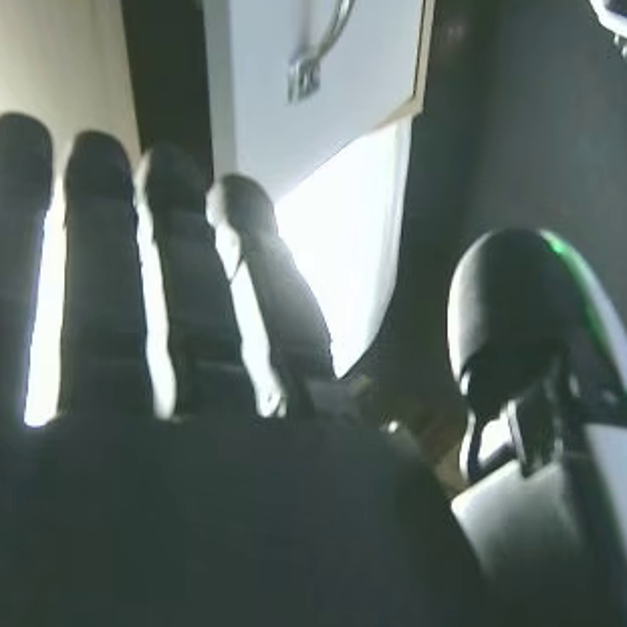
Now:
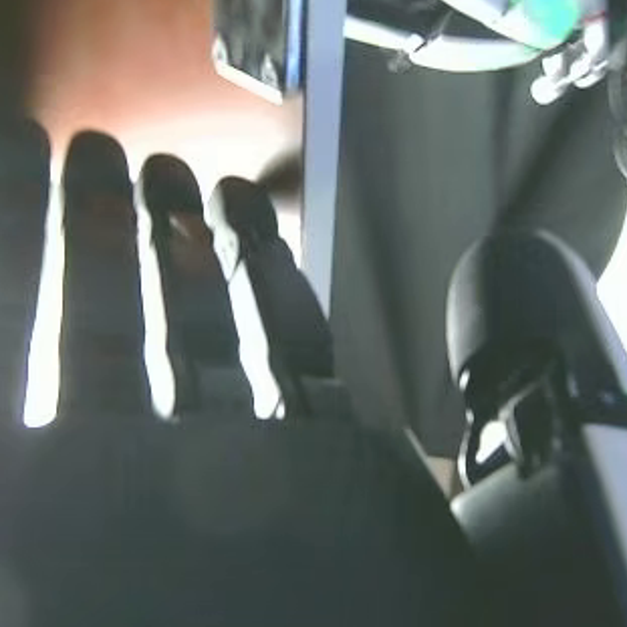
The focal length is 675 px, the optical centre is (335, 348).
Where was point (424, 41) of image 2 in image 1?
out of view
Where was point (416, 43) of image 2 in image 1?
out of view
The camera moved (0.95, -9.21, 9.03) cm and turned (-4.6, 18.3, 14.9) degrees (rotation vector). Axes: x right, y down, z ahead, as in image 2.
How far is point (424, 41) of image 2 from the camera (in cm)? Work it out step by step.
In image 1: out of view, so can't triangulate
Depth by eye ~ 42.4 cm
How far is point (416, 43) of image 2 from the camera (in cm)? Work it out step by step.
In image 1: out of view, so can't triangulate
Depth by eye ~ 42.3 cm
